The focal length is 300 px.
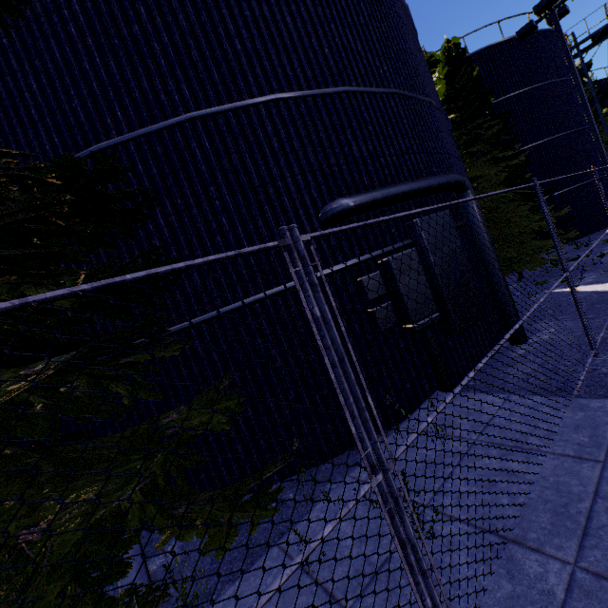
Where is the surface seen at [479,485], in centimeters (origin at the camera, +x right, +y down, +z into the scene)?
(188, 195, 326)

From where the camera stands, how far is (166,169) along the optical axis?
4863 millimetres

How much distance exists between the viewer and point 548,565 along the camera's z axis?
2.31m

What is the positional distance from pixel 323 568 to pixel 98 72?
24.1 ft

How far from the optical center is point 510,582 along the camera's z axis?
2.29m

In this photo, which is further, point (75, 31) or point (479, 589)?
point (75, 31)

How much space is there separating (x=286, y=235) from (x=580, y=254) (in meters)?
17.1

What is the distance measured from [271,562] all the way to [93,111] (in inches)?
264

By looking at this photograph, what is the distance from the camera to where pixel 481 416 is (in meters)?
4.44

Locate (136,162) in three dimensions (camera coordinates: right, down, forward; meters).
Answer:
(-2.67, -2.24, 4.83)

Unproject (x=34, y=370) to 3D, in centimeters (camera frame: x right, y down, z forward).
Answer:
(-160, 39, 181)

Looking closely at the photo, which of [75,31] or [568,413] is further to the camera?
[75,31]

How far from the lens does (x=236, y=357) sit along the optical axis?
4949 mm

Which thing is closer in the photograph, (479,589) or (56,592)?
(56,592)

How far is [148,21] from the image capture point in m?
4.83

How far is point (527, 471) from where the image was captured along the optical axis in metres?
3.21

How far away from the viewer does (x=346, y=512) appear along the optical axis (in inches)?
68.3

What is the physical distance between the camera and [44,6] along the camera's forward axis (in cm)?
473

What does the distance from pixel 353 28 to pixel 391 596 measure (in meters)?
8.73

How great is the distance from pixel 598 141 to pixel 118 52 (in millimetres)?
17089

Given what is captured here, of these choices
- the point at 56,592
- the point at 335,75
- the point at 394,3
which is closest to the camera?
the point at 56,592

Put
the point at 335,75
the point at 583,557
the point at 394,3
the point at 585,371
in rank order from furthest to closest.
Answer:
the point at 394,3 → the point at 335,75 → the point at 585,371 → the point at 583,557

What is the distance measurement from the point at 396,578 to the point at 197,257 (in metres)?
4.61
